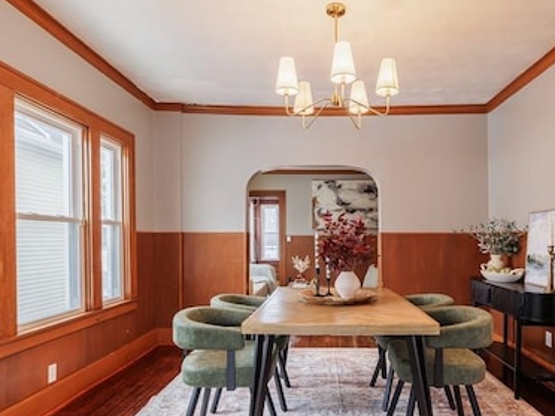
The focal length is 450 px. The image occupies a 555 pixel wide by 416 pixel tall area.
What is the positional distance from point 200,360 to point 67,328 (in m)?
1.50

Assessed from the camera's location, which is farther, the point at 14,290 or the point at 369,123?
the point at 369,123

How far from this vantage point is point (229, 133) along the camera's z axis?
17.4 feet

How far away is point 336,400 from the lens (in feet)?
10.3

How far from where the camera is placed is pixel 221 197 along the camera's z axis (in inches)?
207

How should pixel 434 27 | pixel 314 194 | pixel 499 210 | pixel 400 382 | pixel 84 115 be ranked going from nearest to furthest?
pixel 400 382
pixel 434 27
pixel 84 115
pixel 499 210
pixel 314 194

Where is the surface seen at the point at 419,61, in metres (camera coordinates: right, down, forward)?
(1.22, -1.23, 3.76)

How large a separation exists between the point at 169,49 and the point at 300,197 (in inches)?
250

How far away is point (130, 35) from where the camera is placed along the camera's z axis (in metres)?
3.54

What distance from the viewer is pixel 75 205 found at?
3807 millimetres

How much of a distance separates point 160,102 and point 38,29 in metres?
2.01

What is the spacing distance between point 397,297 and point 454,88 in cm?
256

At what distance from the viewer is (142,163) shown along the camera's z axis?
16.4ft

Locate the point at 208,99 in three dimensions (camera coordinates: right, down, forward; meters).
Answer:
(-0.72, -1.16, 5.06)

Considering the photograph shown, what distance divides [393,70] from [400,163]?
2510mm

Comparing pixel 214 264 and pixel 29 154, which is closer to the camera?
pixel 29 154

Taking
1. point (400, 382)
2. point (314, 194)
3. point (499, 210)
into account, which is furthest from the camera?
point (314, 194)

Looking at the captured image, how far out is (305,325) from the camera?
200cm

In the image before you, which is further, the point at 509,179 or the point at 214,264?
the point at 214,264

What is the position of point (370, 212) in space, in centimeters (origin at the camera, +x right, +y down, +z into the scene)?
(199, 11, 921)

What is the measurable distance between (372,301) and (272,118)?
3.10 meters

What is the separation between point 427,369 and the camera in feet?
7.21

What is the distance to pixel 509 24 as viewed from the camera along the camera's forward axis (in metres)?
3.05
